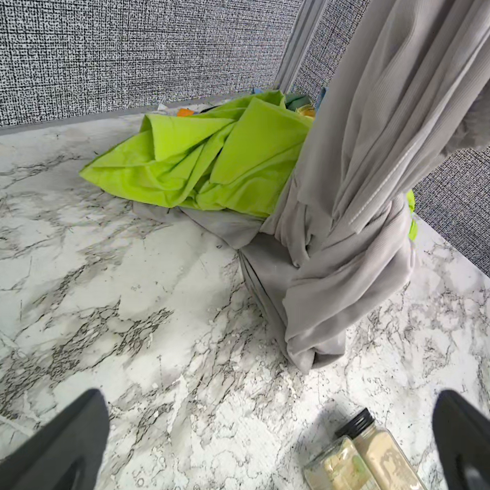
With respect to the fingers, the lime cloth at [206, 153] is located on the left.
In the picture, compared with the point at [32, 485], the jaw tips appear higher.
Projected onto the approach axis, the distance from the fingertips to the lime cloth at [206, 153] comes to 35.1 cm.
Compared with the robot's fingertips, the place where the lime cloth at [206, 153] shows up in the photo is higher.
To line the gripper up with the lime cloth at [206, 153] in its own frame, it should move 7.3 cm left and 4.1 cm down.
